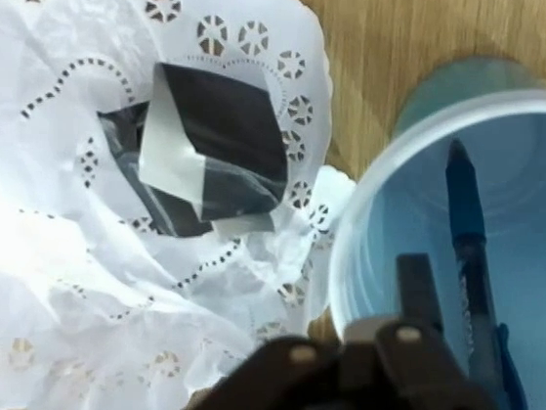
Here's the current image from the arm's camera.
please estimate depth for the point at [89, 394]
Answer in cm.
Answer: Approximately 32.2 centimeters.
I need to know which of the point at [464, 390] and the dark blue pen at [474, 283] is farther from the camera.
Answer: The dark blue pen at [474, 283].
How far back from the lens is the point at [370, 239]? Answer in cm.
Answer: Approximately 19.9 centimeters.
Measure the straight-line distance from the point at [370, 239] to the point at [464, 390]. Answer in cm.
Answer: Approximately 10.1 centimeters.
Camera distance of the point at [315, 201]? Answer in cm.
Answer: Approximately 28.9 centimeters.
